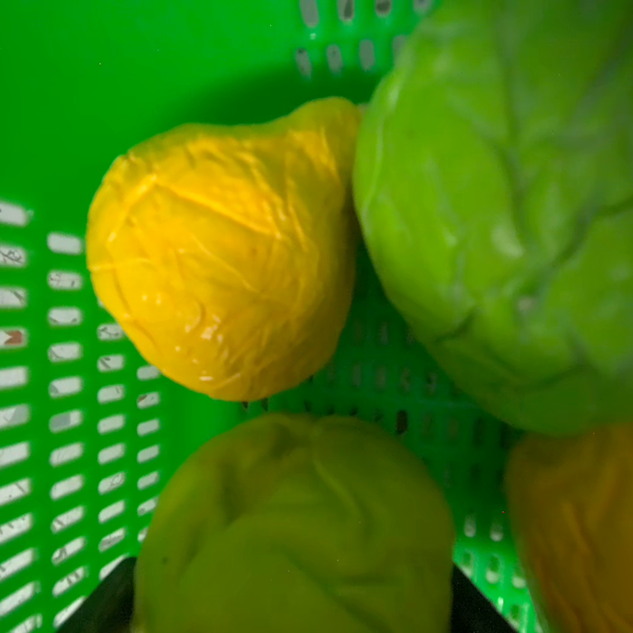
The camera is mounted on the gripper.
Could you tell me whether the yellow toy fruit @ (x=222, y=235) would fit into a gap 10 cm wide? yes
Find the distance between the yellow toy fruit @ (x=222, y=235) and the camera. I'd say 0.065 m.
